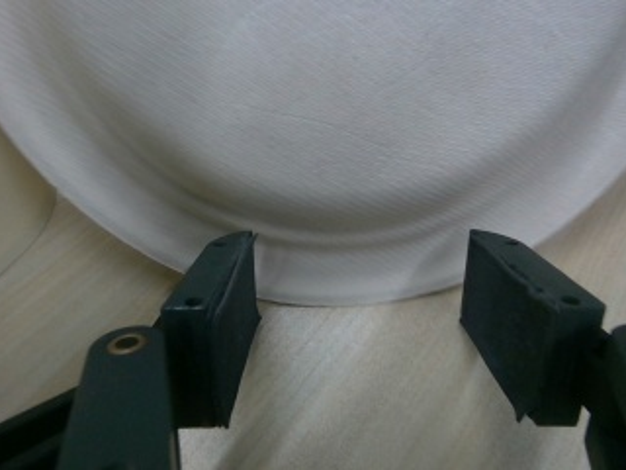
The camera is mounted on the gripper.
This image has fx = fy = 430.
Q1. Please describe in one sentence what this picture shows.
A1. The picture shows two dark gripper fingers positioned near the edge of a white plate that rests on a pale, wood-patterned surface.

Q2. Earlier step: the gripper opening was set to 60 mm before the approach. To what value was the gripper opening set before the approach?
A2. The gripper opening was set to 60 mm.

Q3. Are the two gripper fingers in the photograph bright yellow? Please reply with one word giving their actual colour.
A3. Black

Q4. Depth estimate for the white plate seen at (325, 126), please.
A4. Around 9.2 centimetres.

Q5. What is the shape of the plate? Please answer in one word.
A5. Round

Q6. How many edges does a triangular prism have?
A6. A triangular prism has nine edges.

